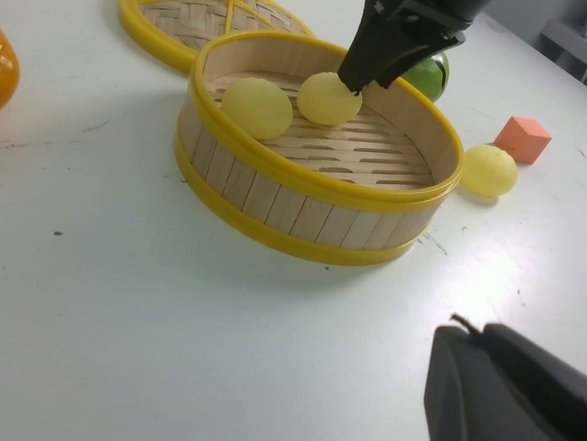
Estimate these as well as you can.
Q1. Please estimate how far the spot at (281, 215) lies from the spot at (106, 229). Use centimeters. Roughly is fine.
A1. Around 11 centimetres.

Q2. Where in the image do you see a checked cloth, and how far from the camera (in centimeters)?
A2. I can't answer that: there isn't a checked cloth in the photo.

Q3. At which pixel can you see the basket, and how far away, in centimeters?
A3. (293, 208), 36 centimetres

